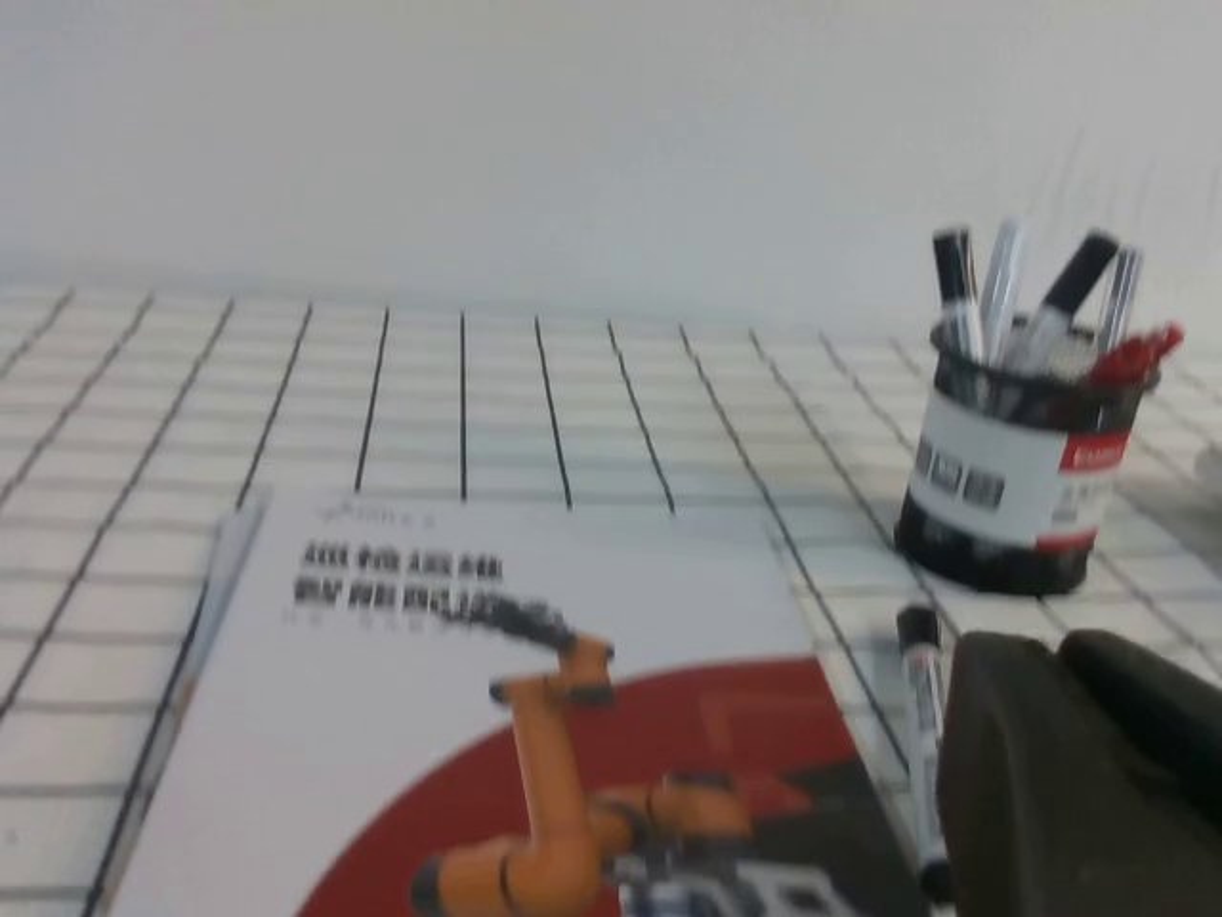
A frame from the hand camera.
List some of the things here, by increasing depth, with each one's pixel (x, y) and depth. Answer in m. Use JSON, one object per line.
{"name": "white book", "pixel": [342, 732], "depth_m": 0.361}
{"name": "red marker", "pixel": [1135, 358], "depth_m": 0.433}
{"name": "black pen holder", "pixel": [1012, 476], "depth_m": 0.462}

